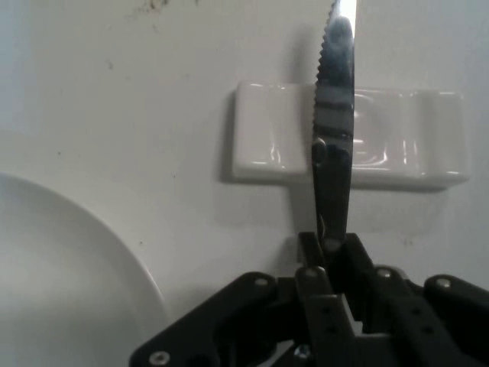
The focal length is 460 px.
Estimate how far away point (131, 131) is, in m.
0.21
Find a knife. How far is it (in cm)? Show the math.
Position in the image: (328, 180)
Edge pixels: (313, 125), (353, 127)
Size in the image = sqrt((353 - 313)**2 + (127 - 125)**2) = 40 px
Real size ~ 1.5 cm
Depth = focal length * real size / size in the image = 460 * 1.5 / 40 = 17.2 cm
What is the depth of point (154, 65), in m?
0.22
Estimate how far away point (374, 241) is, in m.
0.21
